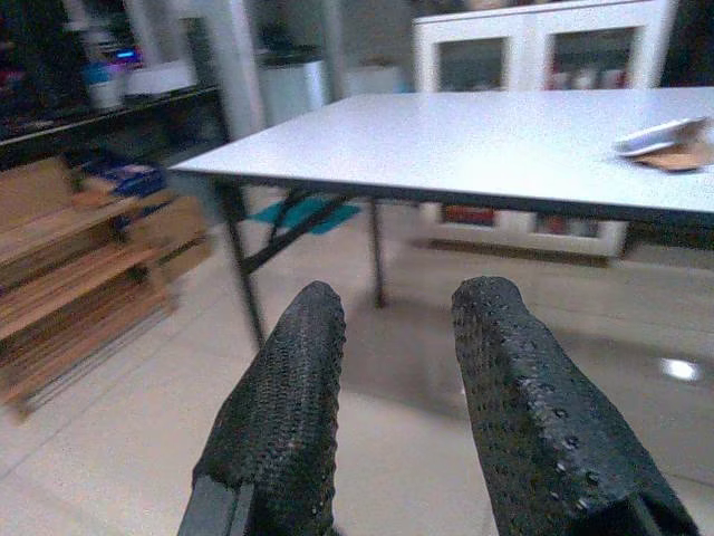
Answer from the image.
How far off is the spot at pixel [60, 431] from whoever took this picture?
=> 112.3 cm
how far away is the spot at pixel [97, 345] from the camera in this shot
=> 129.7 cm
camera to the spot at pixel [35, 396] distance pls
=> 122.7 cm
What's the distance to the spot at pixel [23, 379] from the camera position?
=> 119.6 cm
How far is the spot at pixel [567, 204] away from the spot at pixel [23, 379]?
=> 136.4 cm
